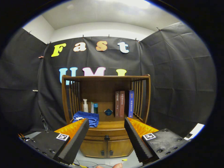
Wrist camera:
Which has the larger distance to the camera, the folded blue towel located at (91,116) or the teal tube located at (95,108)?

teal tube

From this vantage point, how far off is the countertop located at (110,123)? Answer in cm. Just the number.

49.9

I'd like to know which is nearer the camera: the small dark blue lidded pot located at (108,112) or the small dark knob located at (106,138).

small dark knob

